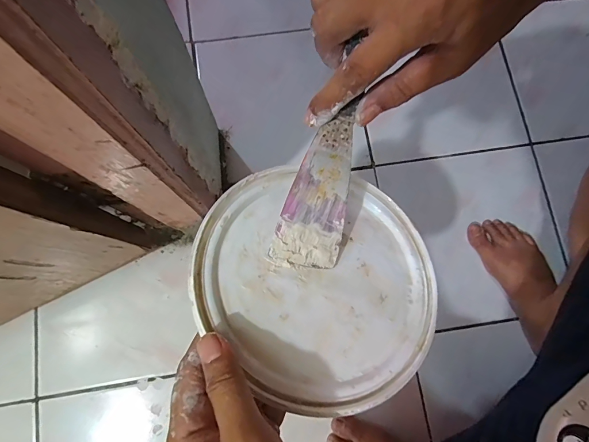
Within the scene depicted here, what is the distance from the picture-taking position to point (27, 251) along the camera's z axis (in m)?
0.336

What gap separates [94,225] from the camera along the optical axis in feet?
1.231

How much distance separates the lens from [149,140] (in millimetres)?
271

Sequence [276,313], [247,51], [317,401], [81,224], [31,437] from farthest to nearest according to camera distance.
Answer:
[247,51]
[31,437]
[81,224]
[276,313]
[317,401]

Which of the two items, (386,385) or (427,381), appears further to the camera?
(427,381)

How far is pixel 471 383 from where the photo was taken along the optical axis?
0.591 metres

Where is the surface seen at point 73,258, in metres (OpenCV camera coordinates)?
(-0.259, 0.044, 0.410)

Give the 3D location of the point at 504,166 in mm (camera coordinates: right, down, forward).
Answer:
(393, -102, 652)

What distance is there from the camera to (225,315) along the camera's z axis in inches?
8.99

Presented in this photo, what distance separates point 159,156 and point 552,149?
2.295ft

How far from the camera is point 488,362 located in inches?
23.60

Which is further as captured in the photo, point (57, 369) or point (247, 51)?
point (247, 51)

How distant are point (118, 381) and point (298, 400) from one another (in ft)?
1.534

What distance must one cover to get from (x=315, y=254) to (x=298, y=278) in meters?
0.022

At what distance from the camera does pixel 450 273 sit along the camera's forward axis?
0.617 meters

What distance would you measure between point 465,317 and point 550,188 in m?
0.288

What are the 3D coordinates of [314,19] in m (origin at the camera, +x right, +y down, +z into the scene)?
(0.012, -0.116, 0.201)

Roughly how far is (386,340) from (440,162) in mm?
495

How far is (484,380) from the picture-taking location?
59.0 centimetres

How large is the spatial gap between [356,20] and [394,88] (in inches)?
1.78

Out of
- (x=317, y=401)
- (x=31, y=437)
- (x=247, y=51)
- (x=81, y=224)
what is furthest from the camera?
(x=247, y=51)

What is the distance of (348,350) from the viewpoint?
0.238 metres

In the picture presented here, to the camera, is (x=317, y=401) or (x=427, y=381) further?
(x=427, y=381)
